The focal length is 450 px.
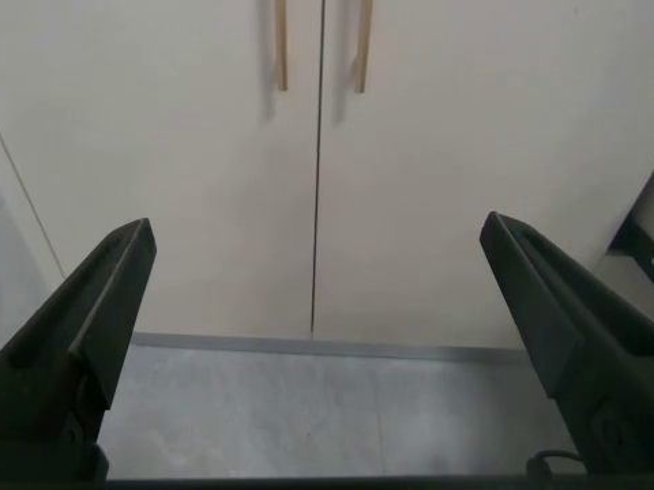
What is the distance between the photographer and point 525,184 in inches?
22.28

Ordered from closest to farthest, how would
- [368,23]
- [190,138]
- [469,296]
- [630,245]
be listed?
[368,23], [190,138], [630,245], [469,296]

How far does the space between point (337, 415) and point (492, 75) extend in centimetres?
58.5

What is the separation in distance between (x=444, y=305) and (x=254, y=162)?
377 millimetres

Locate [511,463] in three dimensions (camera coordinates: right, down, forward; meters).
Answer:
(0.296, 0.354, 0.723)

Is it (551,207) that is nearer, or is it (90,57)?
(90,57)

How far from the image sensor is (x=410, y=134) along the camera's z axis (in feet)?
1.719

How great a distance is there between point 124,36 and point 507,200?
0.492 m

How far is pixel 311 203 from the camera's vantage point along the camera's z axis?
1.920 feet

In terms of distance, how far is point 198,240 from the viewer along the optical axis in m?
0.624

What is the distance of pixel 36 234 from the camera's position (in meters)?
0.616

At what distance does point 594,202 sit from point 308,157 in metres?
0.366

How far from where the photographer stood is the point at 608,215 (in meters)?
0.592

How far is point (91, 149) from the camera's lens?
0.529 m

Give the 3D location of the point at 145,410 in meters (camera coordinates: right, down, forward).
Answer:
(-0.329, 0.299, 0.755)

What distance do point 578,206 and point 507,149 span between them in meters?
0.134

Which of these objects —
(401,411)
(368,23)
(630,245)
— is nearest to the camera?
(368,23)

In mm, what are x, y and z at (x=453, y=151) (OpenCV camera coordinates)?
(148, -110, 538)

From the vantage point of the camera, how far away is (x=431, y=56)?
1.535 feet

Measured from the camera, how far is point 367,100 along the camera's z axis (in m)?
0.497

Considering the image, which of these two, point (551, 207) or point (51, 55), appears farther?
point (551, 207)

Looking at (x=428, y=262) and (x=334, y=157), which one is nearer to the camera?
(x=334, y=157)

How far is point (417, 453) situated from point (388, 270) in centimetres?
31.7
